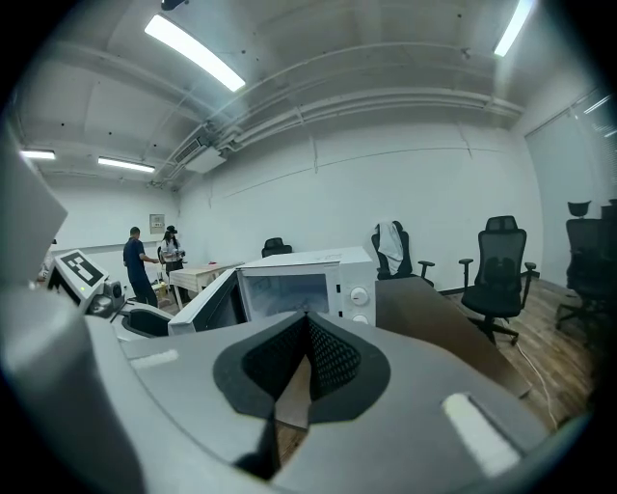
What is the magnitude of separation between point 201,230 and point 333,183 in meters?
3.206

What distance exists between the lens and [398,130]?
1657 mm

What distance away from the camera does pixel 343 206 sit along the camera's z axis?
6.589 ft

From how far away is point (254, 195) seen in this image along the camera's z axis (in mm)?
2502

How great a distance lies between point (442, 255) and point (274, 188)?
2762mm

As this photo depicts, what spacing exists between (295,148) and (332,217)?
1351 mm

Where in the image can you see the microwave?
(299,286)

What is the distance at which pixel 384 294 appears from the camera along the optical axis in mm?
655

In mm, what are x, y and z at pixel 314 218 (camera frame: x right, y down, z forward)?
(86, -333, 2156)

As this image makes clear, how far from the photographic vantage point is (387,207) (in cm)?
181.3

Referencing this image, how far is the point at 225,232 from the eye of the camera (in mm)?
2801

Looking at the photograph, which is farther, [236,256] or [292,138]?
[236,256]

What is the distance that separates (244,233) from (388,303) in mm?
2618

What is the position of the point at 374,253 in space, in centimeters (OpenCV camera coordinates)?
(90.1, 17.3, 189.8)

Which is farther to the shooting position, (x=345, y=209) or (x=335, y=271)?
(x=345, y=209)

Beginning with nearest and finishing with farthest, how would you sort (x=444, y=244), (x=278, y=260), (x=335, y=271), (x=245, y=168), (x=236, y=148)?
1. (x=335, y=271)
2. (x=278, y=260)
3. (x=444, y=244)
4. (x=236, y=148)
5. (x=245, y=168)

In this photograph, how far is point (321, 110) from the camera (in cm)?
156.7

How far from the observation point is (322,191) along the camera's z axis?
82.53 inches
